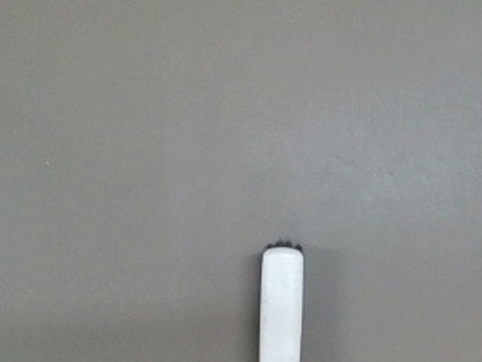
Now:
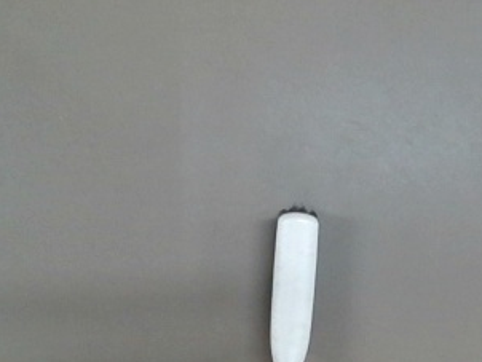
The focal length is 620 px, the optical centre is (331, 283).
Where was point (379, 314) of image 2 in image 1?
[367, 345]
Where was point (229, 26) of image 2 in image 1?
[210, 66]
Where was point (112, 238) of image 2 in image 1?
[100, 277]
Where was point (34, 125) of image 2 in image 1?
[21, 168]
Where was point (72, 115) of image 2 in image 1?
[58, 158]
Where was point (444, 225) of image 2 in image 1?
[429, 254]
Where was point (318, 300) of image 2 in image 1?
[306, 332]
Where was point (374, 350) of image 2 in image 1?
out of view
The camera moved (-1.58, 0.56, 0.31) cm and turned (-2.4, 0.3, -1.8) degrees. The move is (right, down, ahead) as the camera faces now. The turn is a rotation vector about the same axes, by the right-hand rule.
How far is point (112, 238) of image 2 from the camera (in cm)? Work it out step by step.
Match in image 1: (100, 277)
Lens distortion: small
With the camera's turn undone = (100, 277) rotated by (2.4, -0.3, 1.8) degrees = (97, 244)
Parallax in x = 97 - 112 = -15 px
Pixels from centre = 97 - 331 = -234 px
Depth = (focal length * move right - pixels from centre * move ahead) / parallax = (620 * (-1.58) - (-234) * 0.31) / (-15) = (-979.6 - (-72.54)) / (-15) = -907.06 / (-15) = 60.5 cm
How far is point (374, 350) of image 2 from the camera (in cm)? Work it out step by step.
Match in image 1: out of view, so can't triangulate
Depth by eye ~ 64.0 cm
